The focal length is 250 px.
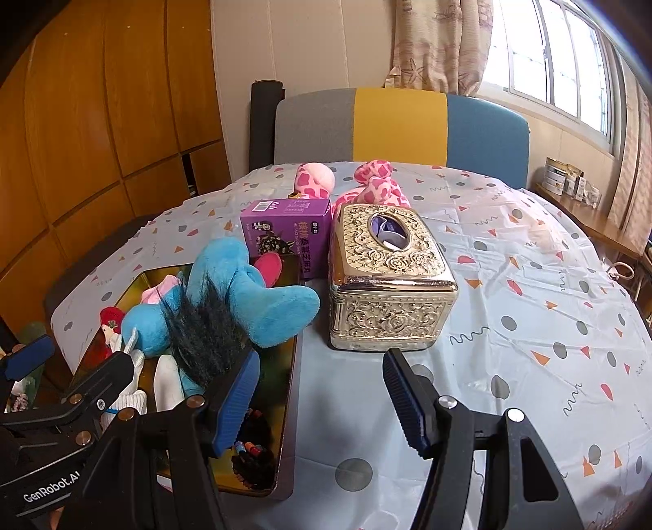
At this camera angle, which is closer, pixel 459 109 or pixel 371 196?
pixel 371 196

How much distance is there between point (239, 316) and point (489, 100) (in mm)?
1401

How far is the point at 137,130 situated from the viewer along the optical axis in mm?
739

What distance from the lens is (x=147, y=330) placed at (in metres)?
0.207

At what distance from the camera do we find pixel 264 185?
703 mm

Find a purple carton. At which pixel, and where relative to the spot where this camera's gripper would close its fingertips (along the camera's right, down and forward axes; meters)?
(285,232), offset (-0.047, -0.105, 0.197)

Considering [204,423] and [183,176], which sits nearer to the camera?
[204,423]

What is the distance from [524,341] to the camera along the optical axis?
248 mm

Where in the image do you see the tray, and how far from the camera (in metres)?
(291, 367), 0.198 metres

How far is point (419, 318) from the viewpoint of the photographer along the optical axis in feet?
0.733

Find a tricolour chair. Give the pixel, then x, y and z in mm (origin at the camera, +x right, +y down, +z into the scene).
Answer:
(399, 122), at (310, -632, 793)

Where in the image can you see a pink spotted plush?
(367,184)

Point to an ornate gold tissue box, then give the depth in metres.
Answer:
[387, 281], 0.205 metres

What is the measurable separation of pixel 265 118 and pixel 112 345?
1.211 metres

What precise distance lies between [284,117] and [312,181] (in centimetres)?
82.4

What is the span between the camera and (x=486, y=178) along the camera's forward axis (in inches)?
24.54

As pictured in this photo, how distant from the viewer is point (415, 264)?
21.4cm

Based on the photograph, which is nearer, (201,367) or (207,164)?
(201,367)

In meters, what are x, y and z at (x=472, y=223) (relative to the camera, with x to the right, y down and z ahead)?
(0.349, -0.142, 0.486)

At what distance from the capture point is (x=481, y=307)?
30.2 cm

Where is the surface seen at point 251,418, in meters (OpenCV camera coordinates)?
(-0.058, 0.113, 0.185)

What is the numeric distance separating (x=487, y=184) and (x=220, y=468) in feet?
2.817
